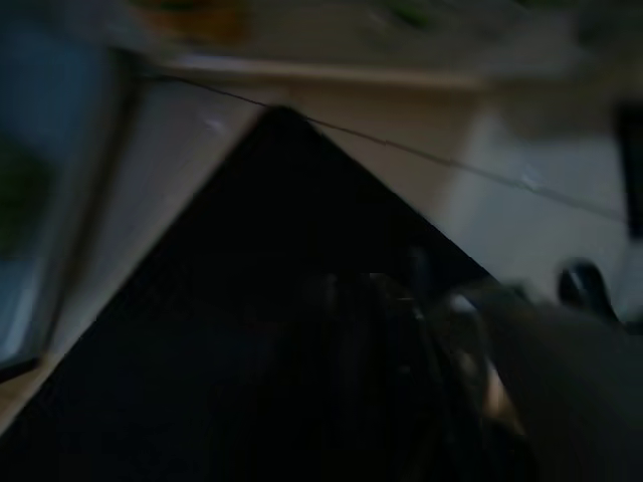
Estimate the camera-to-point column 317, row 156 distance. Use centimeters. 62.0cm.
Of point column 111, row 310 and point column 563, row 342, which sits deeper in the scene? Point column 111, row 310.
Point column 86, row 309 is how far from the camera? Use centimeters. 60.6cm.
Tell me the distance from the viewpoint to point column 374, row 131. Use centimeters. 62.3cm.
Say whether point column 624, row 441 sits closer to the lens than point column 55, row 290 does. Yes.
